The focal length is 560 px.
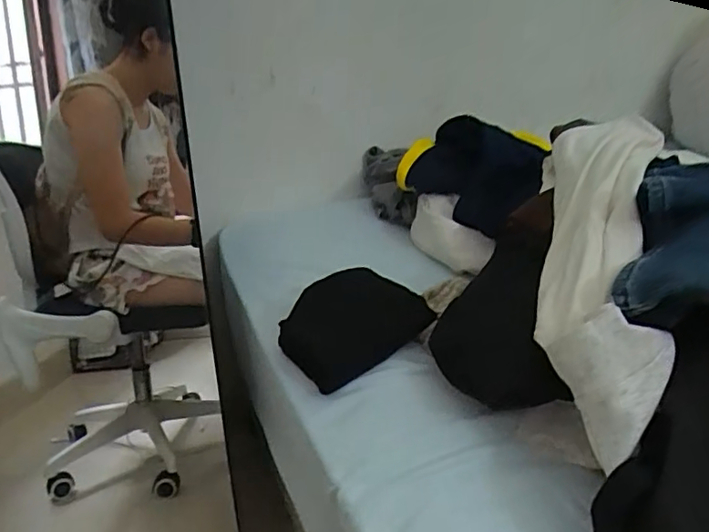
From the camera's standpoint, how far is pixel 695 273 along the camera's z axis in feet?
1.533

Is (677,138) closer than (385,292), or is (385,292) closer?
(385,292)

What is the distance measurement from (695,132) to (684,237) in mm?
927

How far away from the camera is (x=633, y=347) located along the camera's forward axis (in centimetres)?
46.7

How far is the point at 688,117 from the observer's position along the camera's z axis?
4.124 feet

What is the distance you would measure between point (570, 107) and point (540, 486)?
98.0 centimetres

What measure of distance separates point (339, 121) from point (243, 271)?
30.6 cm

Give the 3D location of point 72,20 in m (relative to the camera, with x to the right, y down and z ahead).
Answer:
(-0.863, -0.751, 1.710)

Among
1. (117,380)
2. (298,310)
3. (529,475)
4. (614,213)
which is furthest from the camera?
(117,380)

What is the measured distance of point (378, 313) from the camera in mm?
674

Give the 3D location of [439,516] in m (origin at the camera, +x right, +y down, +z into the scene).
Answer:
(0.078, 0.230, 0.512)

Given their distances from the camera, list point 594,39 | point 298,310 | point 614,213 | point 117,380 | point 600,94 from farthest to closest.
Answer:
point 117,380 → point 600,94 → point 594,39 → point 298,310 → point 614,213

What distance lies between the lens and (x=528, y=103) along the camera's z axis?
1.224 meters

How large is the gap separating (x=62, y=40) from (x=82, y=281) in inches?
39.38

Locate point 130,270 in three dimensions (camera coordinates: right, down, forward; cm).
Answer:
(-48.1, 0.9, 120.3)

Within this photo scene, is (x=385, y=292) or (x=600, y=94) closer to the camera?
(x=385, y=292)

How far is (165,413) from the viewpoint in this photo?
146.8 centimetres

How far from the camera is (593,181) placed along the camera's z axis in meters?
0.624

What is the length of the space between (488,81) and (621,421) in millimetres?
826

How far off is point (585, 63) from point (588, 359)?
90.9 centimetres

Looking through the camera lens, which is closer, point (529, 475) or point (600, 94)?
point (529, 475)

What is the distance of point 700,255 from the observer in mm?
482

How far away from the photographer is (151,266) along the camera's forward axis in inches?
47.47
